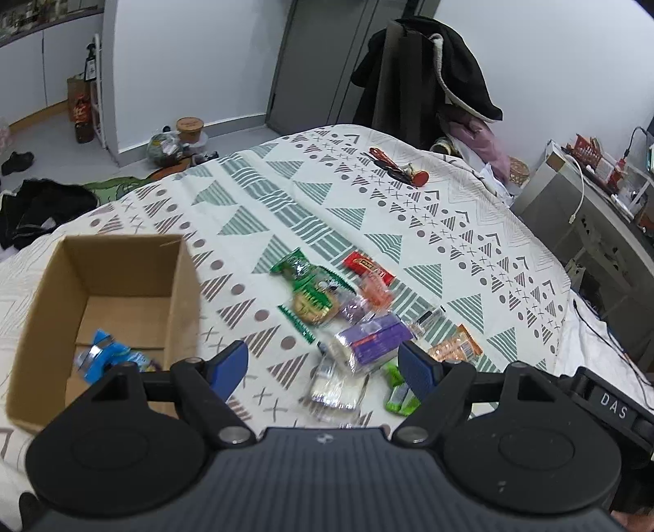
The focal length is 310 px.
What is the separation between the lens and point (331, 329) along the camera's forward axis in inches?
13.84

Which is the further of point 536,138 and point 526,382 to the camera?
point 536,138

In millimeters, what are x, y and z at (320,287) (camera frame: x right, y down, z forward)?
(-4, 17, 352)

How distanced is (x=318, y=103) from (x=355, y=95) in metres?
0.237

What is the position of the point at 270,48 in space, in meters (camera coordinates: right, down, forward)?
(-0.284, -1.206, 1.292)

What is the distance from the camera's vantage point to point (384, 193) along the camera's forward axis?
1.897 feet

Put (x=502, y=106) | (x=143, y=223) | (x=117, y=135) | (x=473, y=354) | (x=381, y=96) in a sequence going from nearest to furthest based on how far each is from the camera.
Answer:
(x=473, y=354)
(x=143, y=223)
(x=381, y=96)
(x=502, y=106)
(x=117, y=135)

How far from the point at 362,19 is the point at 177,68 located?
856 mm

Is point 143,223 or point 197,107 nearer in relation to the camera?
point 143,223

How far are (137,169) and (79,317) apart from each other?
3.853 ft

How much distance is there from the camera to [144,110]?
3.459 feet

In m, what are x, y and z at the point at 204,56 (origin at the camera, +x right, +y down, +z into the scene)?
(-0.554, -1.005, 1.073)

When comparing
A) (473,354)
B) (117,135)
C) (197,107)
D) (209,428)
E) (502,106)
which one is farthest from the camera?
(197,107)

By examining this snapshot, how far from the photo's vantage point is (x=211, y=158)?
1087 millimetres

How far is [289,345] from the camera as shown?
0.325 m

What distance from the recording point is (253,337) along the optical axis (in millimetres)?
323

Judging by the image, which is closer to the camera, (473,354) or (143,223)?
(473,354)

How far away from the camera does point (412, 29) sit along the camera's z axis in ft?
2.216

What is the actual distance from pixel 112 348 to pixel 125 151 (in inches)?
50.01

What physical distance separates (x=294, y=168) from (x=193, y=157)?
78.3cm

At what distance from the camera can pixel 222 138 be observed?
1476mm

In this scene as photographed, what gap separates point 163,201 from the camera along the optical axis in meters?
0.424

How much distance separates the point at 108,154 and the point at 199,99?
54.4 centimetres
